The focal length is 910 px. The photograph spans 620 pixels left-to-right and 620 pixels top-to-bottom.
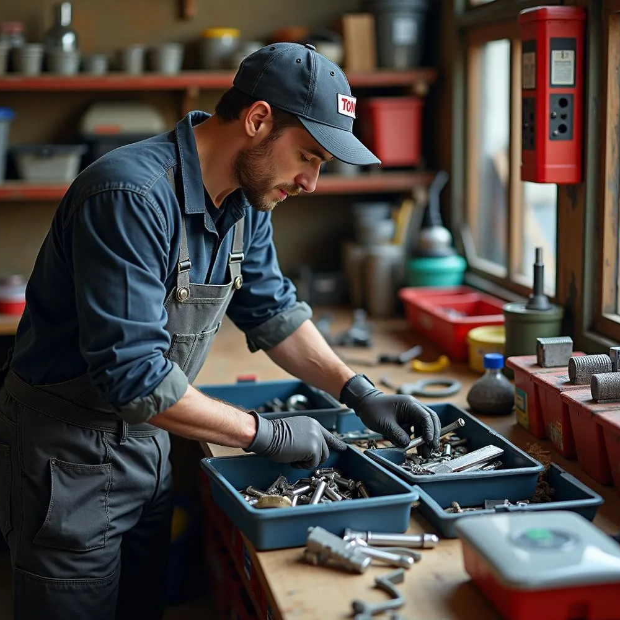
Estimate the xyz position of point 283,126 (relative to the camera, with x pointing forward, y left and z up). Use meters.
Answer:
(1.96, 0.06, 0.40)

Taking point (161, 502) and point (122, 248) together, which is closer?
point (122, 248)

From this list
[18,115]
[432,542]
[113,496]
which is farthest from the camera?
[18,115]

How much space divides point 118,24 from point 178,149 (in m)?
2.30

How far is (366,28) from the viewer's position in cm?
393

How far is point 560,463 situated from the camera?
2.17 meters

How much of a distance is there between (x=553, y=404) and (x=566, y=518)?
0.72 m

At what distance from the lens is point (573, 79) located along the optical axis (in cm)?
260

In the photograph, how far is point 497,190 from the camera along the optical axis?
13.9 ft

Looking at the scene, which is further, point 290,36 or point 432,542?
point 290,36

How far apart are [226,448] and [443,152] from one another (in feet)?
7.08

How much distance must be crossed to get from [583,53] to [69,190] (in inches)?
60.6

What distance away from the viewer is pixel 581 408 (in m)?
2.05

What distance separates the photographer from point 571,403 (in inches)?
82.7

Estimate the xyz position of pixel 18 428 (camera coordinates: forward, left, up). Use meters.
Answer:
(2.11, 0.68, -0.27)

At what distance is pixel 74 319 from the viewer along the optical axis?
1984 mm

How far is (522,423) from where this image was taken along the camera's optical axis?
2436 millimetres

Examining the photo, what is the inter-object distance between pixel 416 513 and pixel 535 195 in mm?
3486

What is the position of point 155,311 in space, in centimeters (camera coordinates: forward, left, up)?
(179, 31, 0)

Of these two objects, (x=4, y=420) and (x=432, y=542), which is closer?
(x=432, y=542)

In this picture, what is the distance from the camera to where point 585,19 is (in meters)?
2.57

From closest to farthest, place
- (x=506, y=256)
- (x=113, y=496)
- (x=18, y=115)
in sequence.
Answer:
(x=113, y=496) → (x=506, y=256) → (x=18, y=115)

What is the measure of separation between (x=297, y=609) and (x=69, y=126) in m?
3.11
